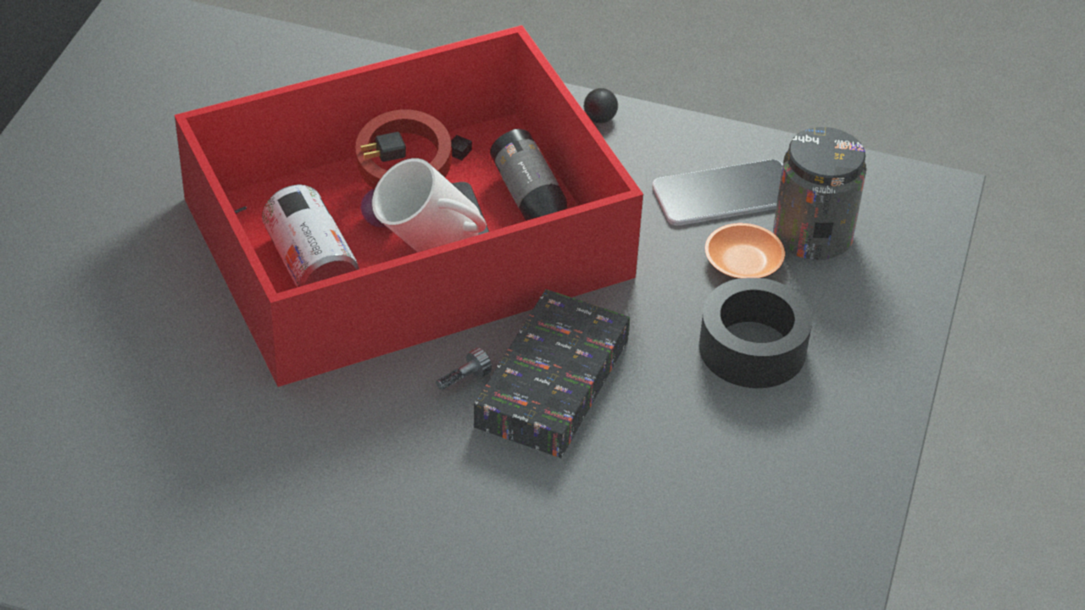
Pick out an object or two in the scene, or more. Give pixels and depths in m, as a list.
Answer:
- bolt [473,366]: 2.084 m

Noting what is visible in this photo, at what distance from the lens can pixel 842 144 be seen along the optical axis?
2.183m

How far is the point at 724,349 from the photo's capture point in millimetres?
2079

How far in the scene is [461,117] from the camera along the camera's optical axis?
7.715ft

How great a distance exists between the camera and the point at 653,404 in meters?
2.081

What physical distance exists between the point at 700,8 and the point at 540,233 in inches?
82.26

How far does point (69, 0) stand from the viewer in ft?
7.948

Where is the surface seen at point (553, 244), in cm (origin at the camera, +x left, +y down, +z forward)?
(-1.2, -6.1, 211.4)

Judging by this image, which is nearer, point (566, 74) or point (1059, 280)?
point (1059, 280)

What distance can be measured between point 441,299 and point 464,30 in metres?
1.993

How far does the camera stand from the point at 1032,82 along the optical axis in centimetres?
396.7

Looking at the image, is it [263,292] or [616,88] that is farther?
[616,88]

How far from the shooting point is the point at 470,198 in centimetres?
226.8

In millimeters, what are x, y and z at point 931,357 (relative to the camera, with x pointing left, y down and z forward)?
(-400, 54, 2139)

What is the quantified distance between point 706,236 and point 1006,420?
1269 mm

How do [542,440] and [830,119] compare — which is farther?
[830,119]

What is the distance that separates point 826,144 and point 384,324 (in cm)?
50.2

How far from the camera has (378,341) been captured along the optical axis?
210.0 centimetres
